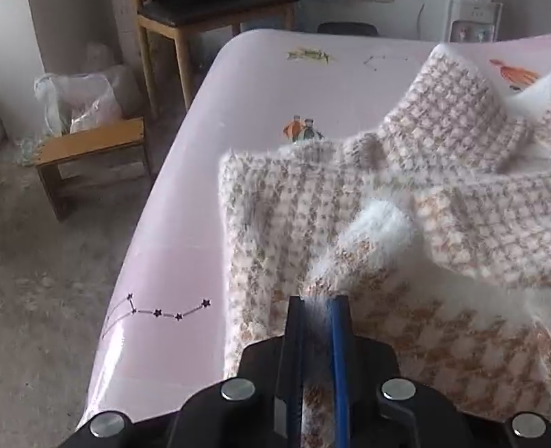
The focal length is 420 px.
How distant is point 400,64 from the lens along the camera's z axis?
0.509 meters

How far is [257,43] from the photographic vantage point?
1.845ft

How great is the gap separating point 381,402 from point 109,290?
899 mm

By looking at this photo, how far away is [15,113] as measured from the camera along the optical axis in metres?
1.315

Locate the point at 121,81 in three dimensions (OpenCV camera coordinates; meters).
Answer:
(-0.553, -0.491, 1.359)

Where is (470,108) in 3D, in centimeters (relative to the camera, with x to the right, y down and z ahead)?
(16.8, -10.0, 32.8)

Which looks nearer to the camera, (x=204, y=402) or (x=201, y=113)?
(x=204, y=402)

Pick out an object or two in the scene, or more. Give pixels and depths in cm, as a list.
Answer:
- wooden chair (208, 11): 98.8 cm
- pale pink bed sheet (193, 209): 30.9 cm

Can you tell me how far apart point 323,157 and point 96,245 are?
816 millimetres

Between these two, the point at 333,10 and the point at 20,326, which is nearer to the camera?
the point at 20,326

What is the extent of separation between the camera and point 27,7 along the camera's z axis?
1.068m

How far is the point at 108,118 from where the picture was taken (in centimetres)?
122.7

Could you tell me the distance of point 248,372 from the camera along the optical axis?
0.090m

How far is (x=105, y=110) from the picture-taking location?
120.8 cm

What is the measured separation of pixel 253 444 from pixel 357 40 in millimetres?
613

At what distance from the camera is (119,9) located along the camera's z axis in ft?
4.639

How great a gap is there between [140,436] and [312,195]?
0.220 m

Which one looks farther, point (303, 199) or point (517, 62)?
point (517, 62)
